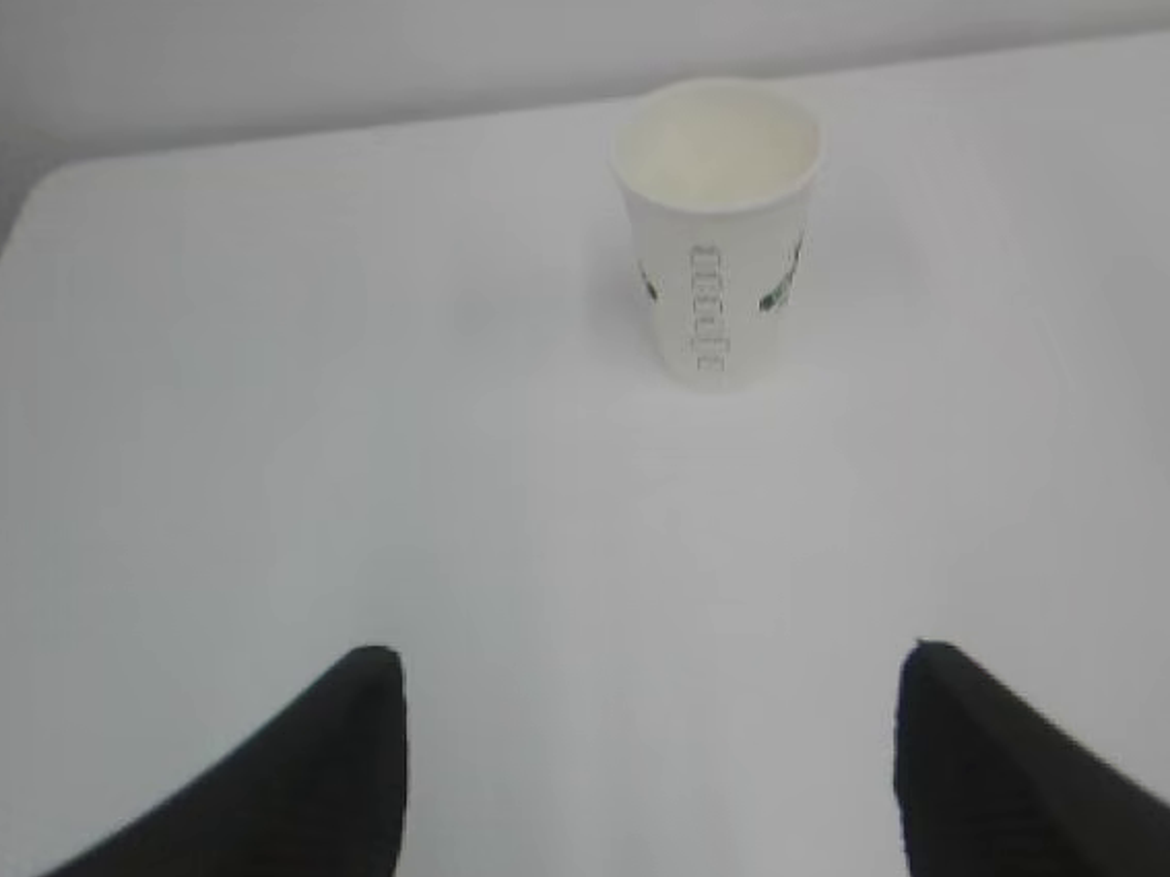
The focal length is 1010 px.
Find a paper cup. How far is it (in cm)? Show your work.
Location: (717, 157)
Endpoints: (671, 370), (732, 80)
Size in pixels = √((732 - 671)² + (370 - 80)²) = 296 px
True size ≈ 13.1 cm
Depth = focal length · true size / size in pixels = 1010 · 13.1 / 296 = 44.7 cm
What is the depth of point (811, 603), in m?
0.409
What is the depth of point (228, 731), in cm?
39.1
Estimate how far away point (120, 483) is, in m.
0.473
